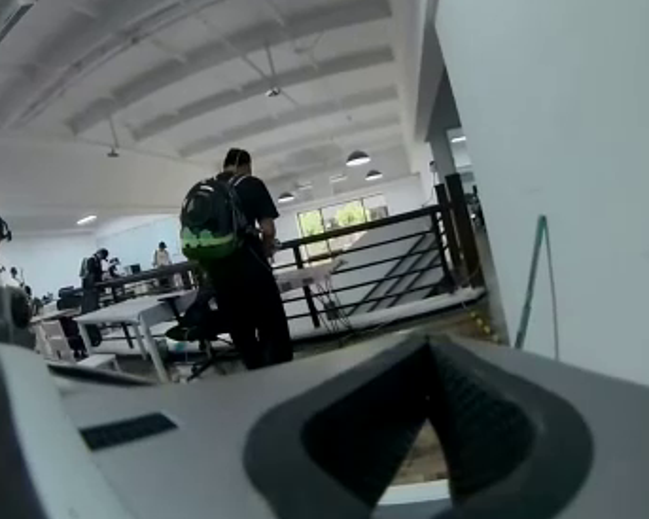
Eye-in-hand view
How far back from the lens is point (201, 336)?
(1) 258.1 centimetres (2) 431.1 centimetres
1
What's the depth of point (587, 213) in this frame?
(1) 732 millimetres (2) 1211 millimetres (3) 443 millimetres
3
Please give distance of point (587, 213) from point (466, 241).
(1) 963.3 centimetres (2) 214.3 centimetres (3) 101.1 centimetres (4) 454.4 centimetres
2
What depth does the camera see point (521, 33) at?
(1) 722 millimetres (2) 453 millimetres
2
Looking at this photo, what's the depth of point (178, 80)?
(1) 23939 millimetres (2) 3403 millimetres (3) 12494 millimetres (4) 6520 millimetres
2
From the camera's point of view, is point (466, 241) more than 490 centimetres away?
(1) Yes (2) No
2
